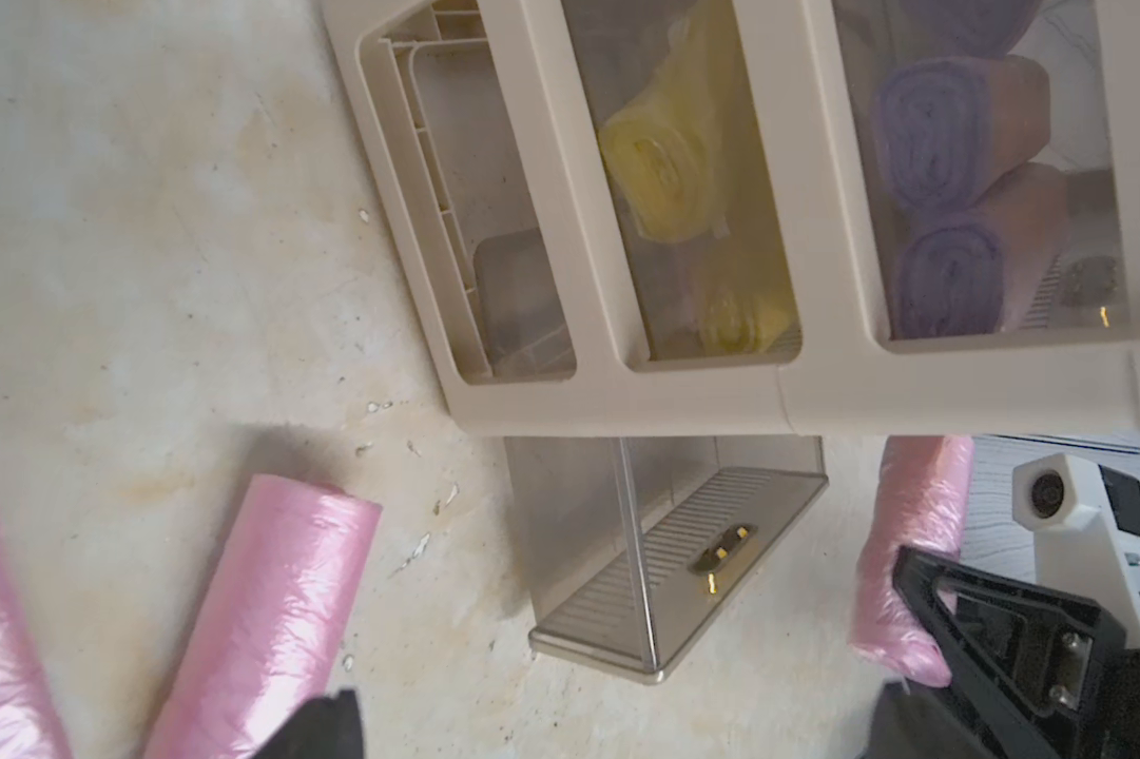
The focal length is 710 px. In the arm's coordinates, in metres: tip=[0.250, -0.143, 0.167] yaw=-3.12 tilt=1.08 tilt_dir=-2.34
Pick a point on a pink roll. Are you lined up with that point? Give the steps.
Pink roll: pixel (281, 596)
Spot straight below the gripper: (126, 594)
Error right in the picture ≈ 0.029 m
Error up in the picture ≈ -0.003 m
Picture right, in the arm's axes = (cos(yaw), sin(yaw)) = (cos(-3.12), sin(-3.12)) = (-1.000, -0.022)
Picture up, in the arm's axes = (-sin(yaw), cos(yaw)) = (0.022, -1.000)
Move = error right * picture right + error up * picture up = 0.029 * (-1.000, -0.022) + (-0.003) * (0.022, -1.000) = (-0.029, 0.002) m
Target = tip + move = (0.250, -0.143) + (-0.029, 0.002) = (0.221, -0.141) m
Distance to move = sqrt((-0.029)^2 + 0.002^2) = 0.029 m
Lined up (within 0.02 m)? 0.029 >= 0.02, so no
